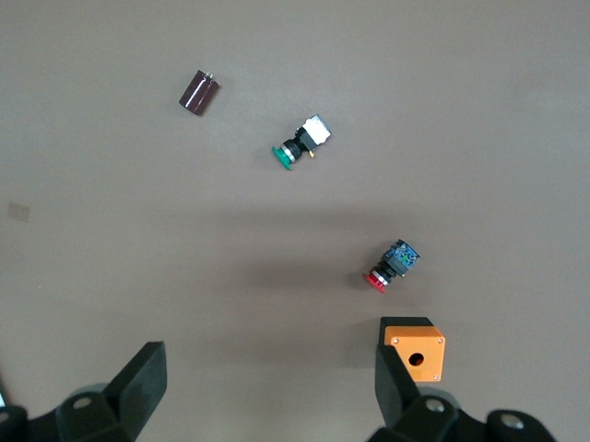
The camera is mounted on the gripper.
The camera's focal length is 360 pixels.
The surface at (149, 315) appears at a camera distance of 0.552 m.
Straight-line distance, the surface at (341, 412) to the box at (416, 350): 0.190 m.
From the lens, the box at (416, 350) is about 0.502 m away.
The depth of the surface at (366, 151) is 0.506 m.
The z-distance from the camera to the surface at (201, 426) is 0.594 m.
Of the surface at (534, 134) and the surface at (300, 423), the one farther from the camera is the surface at (300, 423).
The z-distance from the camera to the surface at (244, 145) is 0.502 m.
